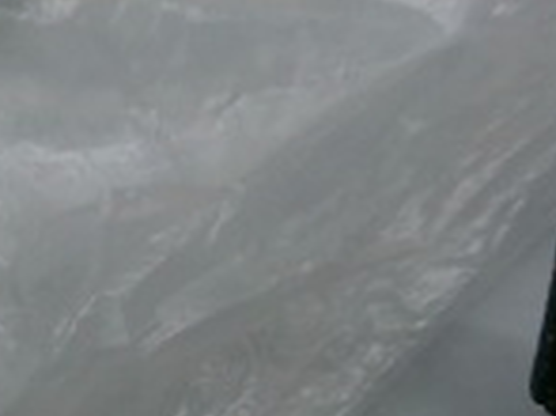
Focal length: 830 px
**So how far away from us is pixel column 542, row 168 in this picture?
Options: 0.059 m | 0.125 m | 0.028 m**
0.125 m

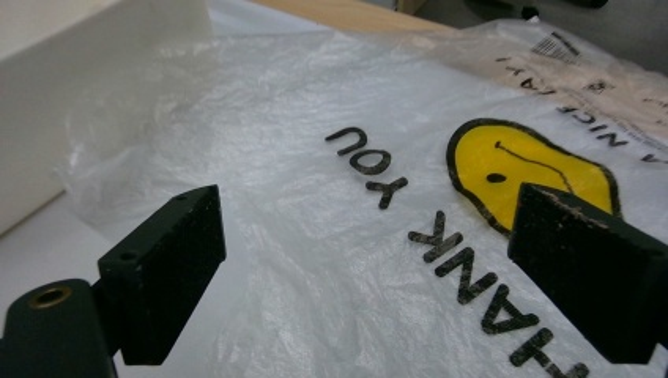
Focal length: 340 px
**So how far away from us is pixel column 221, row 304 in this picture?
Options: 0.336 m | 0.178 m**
0.178 m

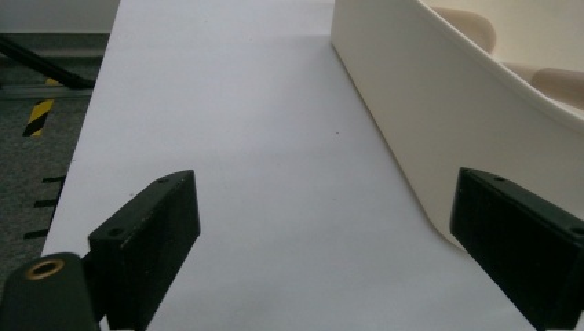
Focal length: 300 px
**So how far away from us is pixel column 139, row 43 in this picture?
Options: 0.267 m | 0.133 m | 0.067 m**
0.267 m

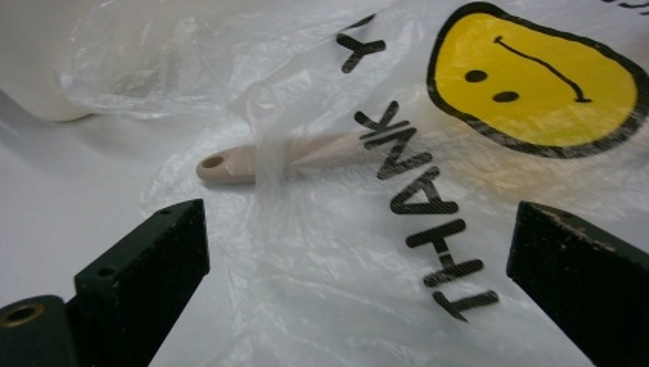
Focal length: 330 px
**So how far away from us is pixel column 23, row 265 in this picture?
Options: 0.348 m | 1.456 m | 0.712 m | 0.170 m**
0.170 m

